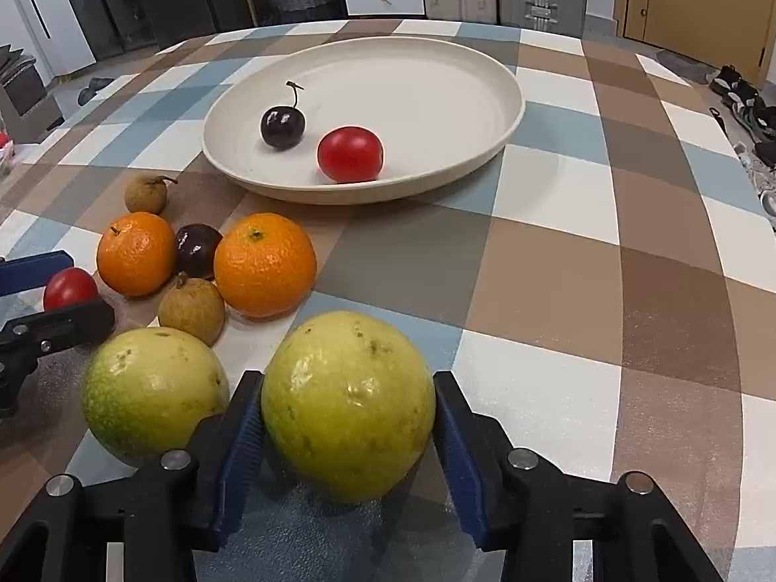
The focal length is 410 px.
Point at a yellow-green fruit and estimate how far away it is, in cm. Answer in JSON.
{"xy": [348, 394], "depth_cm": 9.1}
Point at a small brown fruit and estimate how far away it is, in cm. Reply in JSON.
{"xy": [194, 307], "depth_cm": 15.7}
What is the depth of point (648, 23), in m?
1.378
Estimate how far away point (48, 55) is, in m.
2.458
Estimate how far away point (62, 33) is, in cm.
224.3
